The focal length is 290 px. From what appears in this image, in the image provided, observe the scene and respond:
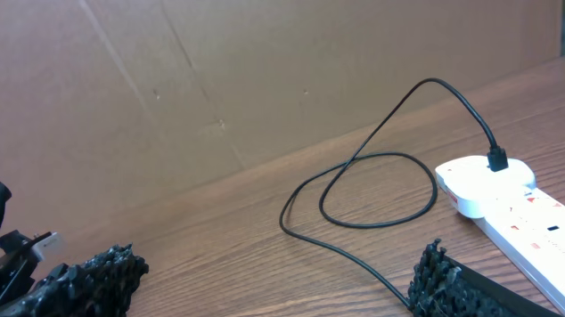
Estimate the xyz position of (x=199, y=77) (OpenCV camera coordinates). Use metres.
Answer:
(-0.170, -0.164, 0.585)

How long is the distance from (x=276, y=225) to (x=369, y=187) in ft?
0.48

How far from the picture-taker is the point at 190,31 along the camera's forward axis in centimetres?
54.9

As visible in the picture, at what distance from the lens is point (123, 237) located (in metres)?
0.61

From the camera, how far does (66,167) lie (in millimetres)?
683

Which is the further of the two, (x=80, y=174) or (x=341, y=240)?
(x=80, y=174)

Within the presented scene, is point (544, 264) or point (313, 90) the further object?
point (313, 90)

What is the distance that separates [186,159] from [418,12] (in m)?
0.56

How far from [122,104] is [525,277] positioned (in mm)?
693

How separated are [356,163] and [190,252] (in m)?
0.31

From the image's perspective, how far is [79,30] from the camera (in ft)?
1.82

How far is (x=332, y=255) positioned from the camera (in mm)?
338

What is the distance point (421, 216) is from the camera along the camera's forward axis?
0.33 m

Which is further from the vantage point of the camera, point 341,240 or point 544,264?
point 341,240

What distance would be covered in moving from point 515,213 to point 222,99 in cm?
50.8

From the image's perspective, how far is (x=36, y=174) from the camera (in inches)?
27.20

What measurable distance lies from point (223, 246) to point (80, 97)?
0.47 m

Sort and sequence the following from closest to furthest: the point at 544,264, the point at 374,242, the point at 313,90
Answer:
the point at 544,264 → the point at 374,242 → the point at 313,90

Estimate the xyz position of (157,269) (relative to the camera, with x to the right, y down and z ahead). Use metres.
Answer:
(-0.199, 0.176, 0.456)

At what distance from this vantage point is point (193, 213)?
575 mm

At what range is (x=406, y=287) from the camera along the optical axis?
268 millimetres

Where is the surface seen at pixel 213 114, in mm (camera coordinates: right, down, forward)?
(-147, -94, 616)

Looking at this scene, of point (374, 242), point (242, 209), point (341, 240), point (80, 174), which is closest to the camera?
point (374, 242)
